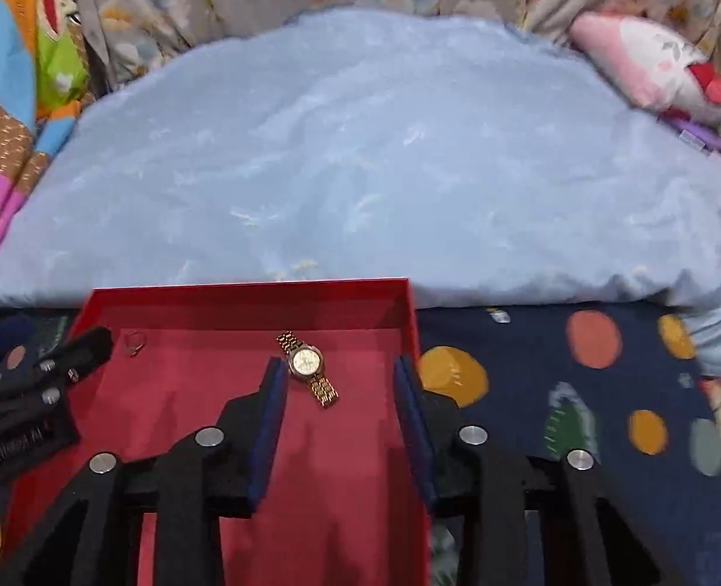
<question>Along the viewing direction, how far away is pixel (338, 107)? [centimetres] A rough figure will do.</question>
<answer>About 43 cm.</answer>
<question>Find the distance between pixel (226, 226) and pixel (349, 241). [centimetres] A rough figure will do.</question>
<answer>About 11 cm.</answer>
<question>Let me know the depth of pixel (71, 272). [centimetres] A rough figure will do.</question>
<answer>About 26 cm.</answer>
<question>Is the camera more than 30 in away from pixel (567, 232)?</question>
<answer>No.</answer>
